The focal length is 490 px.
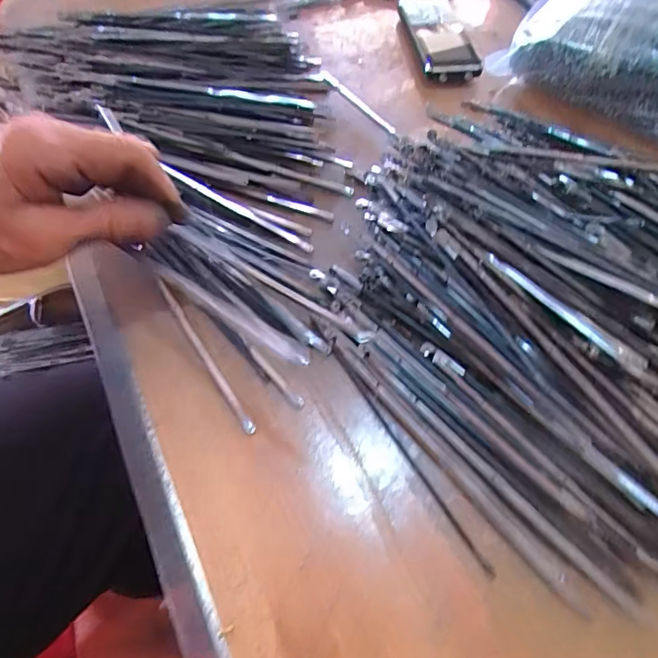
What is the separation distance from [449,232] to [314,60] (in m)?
0.271

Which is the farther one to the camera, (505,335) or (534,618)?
(505,335)

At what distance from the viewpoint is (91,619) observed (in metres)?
0.482

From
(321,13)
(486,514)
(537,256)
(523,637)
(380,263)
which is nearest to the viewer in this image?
(523,637)

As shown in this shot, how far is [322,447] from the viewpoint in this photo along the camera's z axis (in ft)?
0.856

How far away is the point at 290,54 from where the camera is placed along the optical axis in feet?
1.438

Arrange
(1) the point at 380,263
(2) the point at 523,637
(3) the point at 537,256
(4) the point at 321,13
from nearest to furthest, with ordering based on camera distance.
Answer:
1. (2) the point at 523,637
2. (3) the point at 537,256
3. (1) the point at 380,263
4. (4) the point at 321,13

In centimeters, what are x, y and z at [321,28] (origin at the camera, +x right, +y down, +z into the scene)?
(-0.5, -29.4, 48.3)

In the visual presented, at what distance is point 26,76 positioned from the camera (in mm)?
419

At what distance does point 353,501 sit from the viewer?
24.6cm

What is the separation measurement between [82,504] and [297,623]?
179mm

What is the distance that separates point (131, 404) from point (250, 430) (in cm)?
6.8

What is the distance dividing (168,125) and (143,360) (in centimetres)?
18.7

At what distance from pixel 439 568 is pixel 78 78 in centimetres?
42.7

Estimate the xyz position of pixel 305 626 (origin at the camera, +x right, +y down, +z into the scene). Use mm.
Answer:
(-9, 130, 217)

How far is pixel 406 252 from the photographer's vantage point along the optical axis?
292mm

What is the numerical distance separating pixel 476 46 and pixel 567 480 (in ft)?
1.537

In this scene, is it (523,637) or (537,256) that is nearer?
(523,637)

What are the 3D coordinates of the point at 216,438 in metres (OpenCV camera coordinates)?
(-0.058, 0.057, 0.267)

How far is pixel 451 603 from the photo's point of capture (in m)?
0.219

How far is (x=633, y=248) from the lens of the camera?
272mm

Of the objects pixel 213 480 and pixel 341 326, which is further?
pixel 341 326

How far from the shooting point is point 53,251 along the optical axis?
248mm
